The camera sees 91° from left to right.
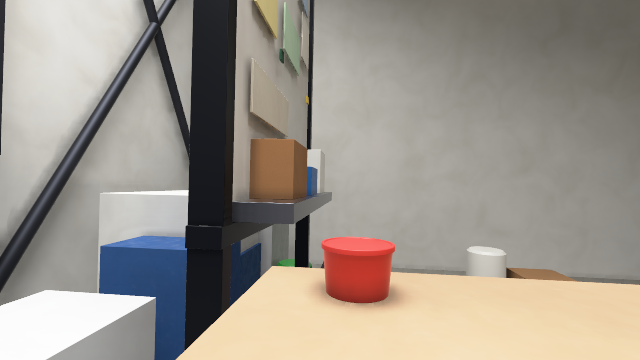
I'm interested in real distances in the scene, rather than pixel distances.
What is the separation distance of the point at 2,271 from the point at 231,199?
4.907ft

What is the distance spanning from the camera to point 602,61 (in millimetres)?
3509

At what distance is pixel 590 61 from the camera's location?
3.523 meters

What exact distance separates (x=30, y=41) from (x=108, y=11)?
703mm

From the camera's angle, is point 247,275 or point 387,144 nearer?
point 247,275

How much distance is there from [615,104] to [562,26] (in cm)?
104.4

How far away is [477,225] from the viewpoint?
143.11 inches

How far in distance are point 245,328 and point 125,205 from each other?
1.672 m

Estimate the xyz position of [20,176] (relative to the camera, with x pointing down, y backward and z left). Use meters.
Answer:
(-0.019, -1.698, 1.611)

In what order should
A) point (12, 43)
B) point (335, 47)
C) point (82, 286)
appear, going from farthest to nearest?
point (335, 47) → point (82, 286) → point (12, 43)

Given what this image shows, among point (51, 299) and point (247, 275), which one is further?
point (247, 275)

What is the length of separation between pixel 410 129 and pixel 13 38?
339.5 centimetres

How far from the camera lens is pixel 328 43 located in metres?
3.865

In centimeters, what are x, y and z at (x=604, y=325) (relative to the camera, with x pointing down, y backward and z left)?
(21.1, -45.8, -41.3)

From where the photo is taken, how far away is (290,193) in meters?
1.085

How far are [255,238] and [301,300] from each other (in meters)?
2.239

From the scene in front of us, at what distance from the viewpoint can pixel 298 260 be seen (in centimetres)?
234.2

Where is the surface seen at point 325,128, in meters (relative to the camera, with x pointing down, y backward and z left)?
(-0.629, -3.854, -0.067)

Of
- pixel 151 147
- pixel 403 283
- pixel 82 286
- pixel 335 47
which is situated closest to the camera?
pixel 403 283

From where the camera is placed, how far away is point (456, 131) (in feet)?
12.063

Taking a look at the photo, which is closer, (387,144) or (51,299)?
(51,299)

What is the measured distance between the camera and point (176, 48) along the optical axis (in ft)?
10.257

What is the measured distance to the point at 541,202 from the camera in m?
3.560
